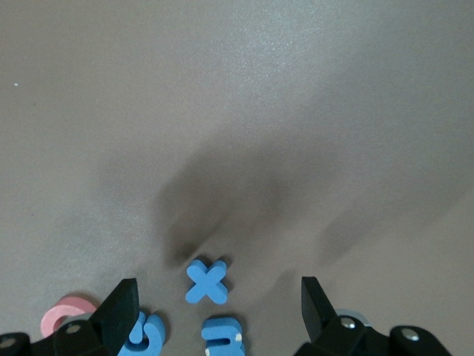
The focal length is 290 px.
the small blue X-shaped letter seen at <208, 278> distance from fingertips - 0.007 meters
